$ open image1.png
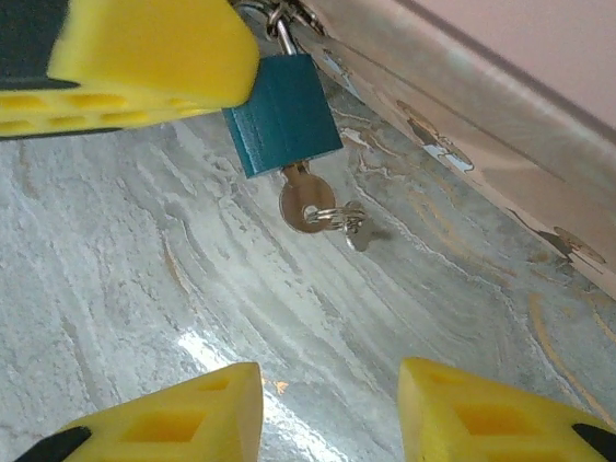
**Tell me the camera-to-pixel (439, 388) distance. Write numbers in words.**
Three inches

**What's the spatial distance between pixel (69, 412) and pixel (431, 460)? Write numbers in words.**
Seven inches

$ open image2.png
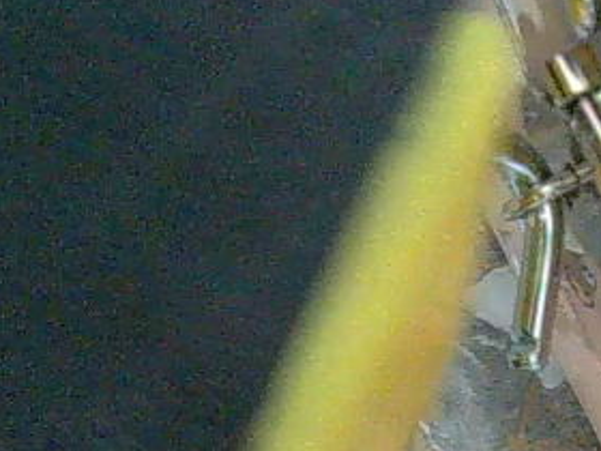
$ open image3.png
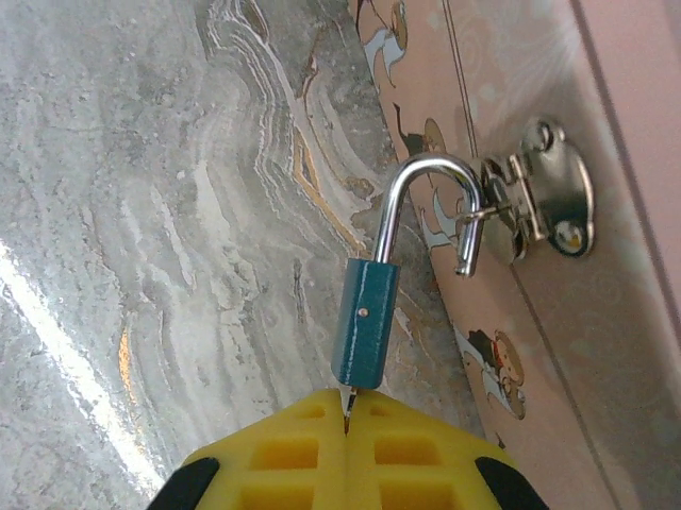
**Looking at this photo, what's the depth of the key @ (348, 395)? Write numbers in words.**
Three inches

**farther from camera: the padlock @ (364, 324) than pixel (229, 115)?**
No

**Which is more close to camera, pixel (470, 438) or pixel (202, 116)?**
Pixel (470, 438)

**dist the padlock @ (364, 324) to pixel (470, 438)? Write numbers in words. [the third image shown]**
One inch

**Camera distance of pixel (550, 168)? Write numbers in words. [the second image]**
Three inches

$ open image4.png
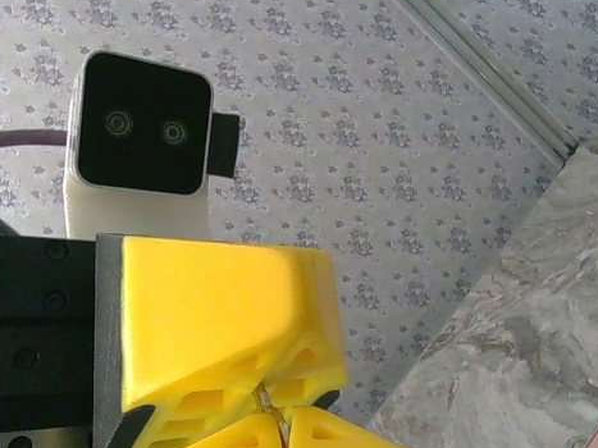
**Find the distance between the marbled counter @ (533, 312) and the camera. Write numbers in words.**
Twenty-four inches

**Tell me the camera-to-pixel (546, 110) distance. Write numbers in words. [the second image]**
Three inches

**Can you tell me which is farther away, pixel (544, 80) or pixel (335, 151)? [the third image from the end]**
Pixel (544, 80)

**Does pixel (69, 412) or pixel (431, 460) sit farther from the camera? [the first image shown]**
Pixel (69, 412)

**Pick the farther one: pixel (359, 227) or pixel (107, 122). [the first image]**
Pixel (359, 227)

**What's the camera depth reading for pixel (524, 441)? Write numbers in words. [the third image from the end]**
Five inches

